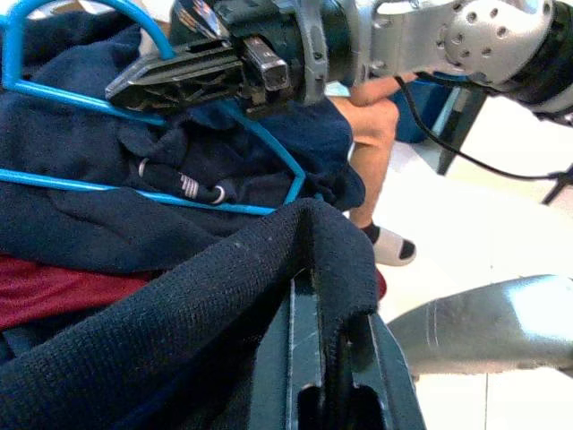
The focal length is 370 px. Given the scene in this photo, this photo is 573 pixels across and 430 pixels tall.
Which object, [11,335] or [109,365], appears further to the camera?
[11,335]

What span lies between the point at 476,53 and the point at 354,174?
0.150m

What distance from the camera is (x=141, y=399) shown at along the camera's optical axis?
0.254ft

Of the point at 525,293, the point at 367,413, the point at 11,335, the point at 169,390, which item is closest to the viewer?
the point at 367,413

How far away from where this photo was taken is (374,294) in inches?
2.94

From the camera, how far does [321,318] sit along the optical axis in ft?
0.235

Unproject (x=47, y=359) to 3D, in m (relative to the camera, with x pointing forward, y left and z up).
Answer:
(0.066, 0.044, -0.027)

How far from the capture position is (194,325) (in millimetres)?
76

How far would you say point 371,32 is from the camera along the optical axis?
0.667 ft

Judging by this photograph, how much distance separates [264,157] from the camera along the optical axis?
0.278 meters

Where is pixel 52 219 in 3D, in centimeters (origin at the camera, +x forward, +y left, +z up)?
(18.9, 12.4, -0.3)

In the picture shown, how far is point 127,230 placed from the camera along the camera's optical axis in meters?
0.195

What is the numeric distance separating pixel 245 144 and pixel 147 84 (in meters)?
0.099

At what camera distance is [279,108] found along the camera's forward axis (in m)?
0.219

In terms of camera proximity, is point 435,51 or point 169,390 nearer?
point 169,390

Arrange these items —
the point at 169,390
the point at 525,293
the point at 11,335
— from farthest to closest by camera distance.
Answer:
1. the point at 525,293
2. the point at 11,335
3. the point at 169,390

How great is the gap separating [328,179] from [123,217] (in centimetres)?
17.0

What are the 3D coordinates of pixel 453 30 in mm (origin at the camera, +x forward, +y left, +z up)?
(213, -98, 108)

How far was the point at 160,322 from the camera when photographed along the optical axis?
72mm

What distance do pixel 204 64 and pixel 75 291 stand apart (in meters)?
0.138

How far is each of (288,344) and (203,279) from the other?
24 millimetres

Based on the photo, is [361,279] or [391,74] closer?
[361,279]
